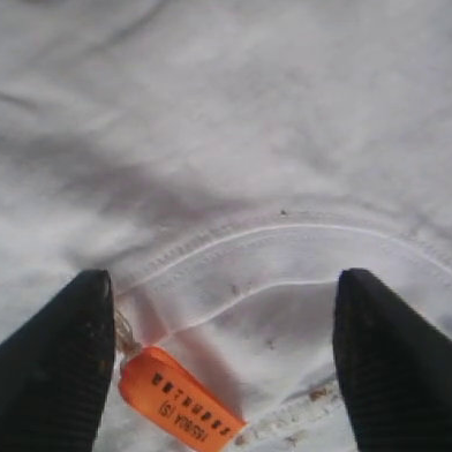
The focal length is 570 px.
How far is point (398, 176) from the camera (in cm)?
16.7
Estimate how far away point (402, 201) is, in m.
0.168
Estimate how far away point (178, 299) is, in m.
0.155
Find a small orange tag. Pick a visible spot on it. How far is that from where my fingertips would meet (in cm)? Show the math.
Where the fingertips would meet: at (229, 310), depth ~ 12.0 cm
Small orange tag: at (174, 402), depth ~ 14.3 cm
Ahead = object depth - fingertip depth = 14.3 - 12.0 = 2.3 cm
Right of the fingertips ~ -1.3 cm
Down from the fingertips ~ 2.9 cm
Total distance = sqrt(ahead**2 + right**2 + down**2) = sqrt(2.3**2 + (-1.3)**2 + 2.9**2) = 3.9 cm
